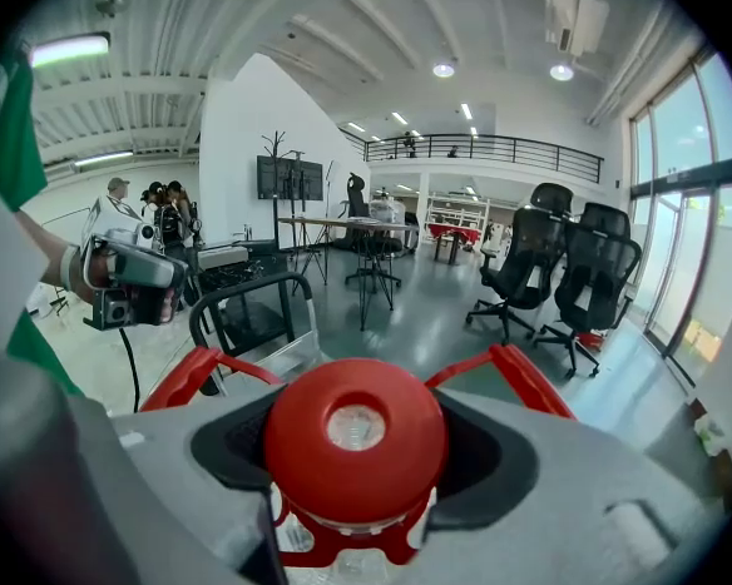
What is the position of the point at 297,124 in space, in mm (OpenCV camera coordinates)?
(-1162, -2909, 2519)

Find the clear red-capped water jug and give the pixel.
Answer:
(354, 436)

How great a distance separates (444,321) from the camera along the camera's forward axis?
1.582 m

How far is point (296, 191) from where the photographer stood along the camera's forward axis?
9.203 ft

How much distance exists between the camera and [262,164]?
2.295 meters

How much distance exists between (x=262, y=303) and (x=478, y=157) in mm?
6443

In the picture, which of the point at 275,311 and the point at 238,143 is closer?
the point at 275,311

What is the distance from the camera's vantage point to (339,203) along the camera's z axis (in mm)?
3806

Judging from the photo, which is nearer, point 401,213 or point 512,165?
point 401,213

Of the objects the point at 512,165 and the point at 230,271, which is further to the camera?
the point at 512,165

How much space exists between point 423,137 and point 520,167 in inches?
121.02

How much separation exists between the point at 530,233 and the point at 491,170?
5.033 meters

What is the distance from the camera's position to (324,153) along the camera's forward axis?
3.151 meters

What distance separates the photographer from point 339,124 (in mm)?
5802

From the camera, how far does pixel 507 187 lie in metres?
4.624

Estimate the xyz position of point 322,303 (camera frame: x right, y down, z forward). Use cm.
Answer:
(-39.4, 10.4, 169.7)

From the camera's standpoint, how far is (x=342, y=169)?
3644 millimetres

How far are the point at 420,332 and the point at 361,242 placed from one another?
3.840ft
